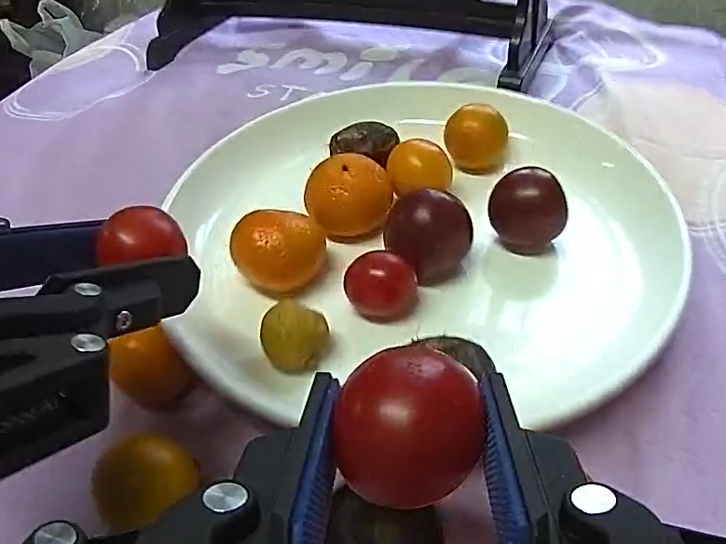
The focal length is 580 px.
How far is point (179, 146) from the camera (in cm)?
36.8
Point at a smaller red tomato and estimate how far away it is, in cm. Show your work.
Location: (378, 280)
Opposite edges: (343, 285), (417, 285)
Size in the image = 417 - 343 = 74 px
True size: about 3.1 cm
Depth = focal length * true size / size in the image = 580 * 3.1 / 74 = 24.3 cm
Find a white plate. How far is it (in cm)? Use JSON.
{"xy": [570, 323], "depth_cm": 24.4}
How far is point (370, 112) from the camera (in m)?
0.355
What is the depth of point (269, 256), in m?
0.242
